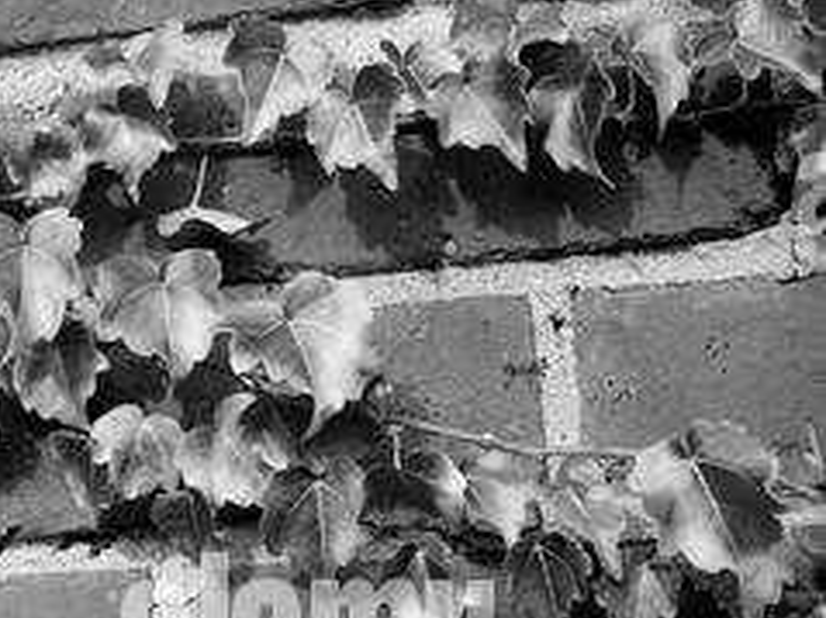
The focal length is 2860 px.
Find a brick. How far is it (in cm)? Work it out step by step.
Position in the image: (478, 205)
Opposite edges: (153, 212), (775, 184)
Size in the image = sqrt((775 - 153)^2 + (212 - 184)^2) = 623 px
Real size ≈ 20.4 cm
Distance = focal length * real size / size in the image = 2860 * 20.4 / 623 = 93.7 cm
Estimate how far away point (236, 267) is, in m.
0.941
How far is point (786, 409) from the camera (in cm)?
91.7
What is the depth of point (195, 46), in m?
0.946
